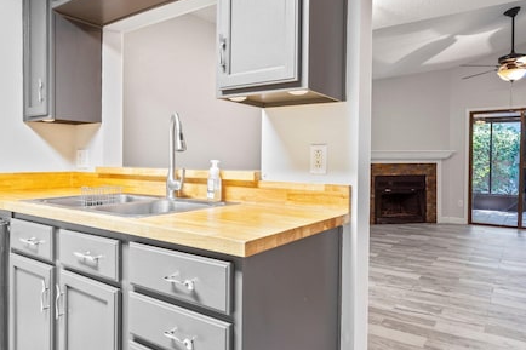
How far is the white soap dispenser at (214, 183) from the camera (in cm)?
172.1
